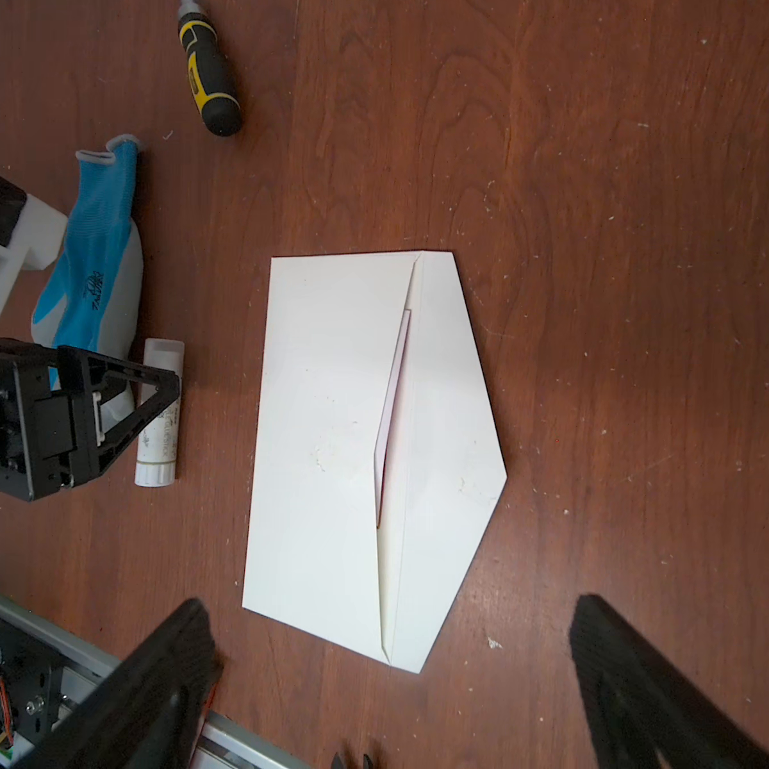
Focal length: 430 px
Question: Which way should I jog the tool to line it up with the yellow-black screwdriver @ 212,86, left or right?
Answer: Confirmed: left.

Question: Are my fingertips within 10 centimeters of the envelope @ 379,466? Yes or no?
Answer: no

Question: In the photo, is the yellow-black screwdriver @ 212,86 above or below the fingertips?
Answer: In the photo, the yellow-black screwdriver @ 212,86 is above the fingertips.

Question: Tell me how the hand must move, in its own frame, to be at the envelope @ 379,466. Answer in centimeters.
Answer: The gripper should go 0.4 centimeters left, 7.2 centimeters down and 14.4 centimeters forward.

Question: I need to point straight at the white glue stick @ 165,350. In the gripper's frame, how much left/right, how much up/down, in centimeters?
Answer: It's 15.4 centimeters left and 3.5 centimeters down.

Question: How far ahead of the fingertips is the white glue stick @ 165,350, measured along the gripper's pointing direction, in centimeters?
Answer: Looks like 21.9 centimeters.

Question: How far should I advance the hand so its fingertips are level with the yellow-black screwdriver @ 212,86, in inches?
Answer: The yellow-black screwdriver @ 212,86: 10.9 inches.

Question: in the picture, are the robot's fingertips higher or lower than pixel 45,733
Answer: The robot's fingertips are higher in the picture.

